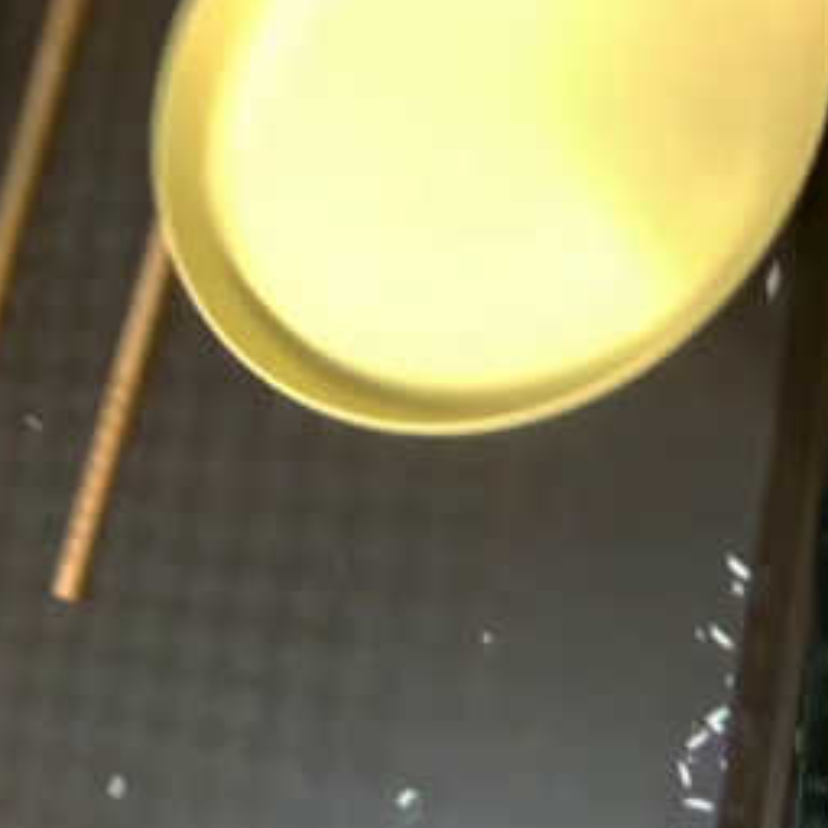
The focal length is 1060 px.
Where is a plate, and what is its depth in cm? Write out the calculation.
Position in the image: (485, 160)
Opposite edges: (160, 201), (790, 201)
Apparent size = 790 - 160 = 630 px
Physical size ≈ 17.4 cm
Distance from the camera = focal length · physical size / apparent size = 1060 · 17.4 / 630 = 29.3 cm
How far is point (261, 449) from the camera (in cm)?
31.3
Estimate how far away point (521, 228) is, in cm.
28.6
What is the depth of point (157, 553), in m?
0.32
